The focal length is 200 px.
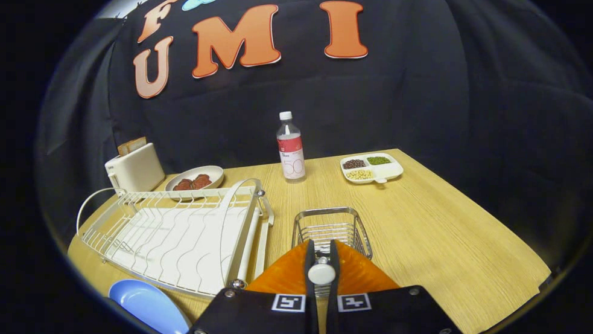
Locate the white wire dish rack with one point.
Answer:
(171, 235)

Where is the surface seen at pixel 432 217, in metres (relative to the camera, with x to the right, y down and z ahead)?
(0.223, 0.100, 0.262)

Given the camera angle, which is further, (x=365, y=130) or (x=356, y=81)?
(x=365, y=130)

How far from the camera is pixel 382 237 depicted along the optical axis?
256 mm

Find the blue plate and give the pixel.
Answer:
[149, 307]

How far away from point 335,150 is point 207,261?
57.0 cm

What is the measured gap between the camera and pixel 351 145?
67.6 cm

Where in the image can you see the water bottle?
[290, 147]

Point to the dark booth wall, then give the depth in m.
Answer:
(471, 93), 0.430 m

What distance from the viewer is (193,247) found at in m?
0.28

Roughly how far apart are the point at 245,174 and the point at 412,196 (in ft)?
1.51

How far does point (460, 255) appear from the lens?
16.8 cm

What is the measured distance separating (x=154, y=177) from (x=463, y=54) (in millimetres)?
1196

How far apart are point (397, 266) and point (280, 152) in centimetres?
36.4

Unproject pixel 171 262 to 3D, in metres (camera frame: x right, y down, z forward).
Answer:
(-0.211, 0.178, 0.237)

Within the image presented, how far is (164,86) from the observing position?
0.62 metres

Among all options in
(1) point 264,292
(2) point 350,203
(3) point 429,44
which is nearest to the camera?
(1) point 264,292

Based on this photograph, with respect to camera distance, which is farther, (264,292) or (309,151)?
(309,151)

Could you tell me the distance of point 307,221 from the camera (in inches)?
13.00

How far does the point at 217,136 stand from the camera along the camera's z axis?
0.70 metres

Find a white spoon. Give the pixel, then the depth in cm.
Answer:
[321, 273], 9.0 cm

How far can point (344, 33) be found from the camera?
0.51 meters

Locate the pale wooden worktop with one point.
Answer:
(441, 226)
